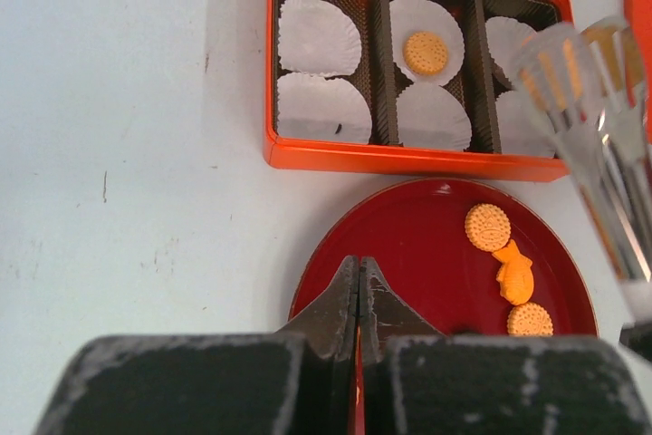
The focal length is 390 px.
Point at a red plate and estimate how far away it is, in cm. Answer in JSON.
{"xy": [400, 228], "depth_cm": 36.6}
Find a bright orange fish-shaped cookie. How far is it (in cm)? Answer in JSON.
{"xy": [515, 274], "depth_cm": 37.4}
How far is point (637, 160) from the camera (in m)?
0.225
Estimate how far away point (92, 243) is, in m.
0.296
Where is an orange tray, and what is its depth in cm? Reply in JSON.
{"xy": [289, 153], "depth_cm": 31.5}
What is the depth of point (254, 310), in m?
0.319
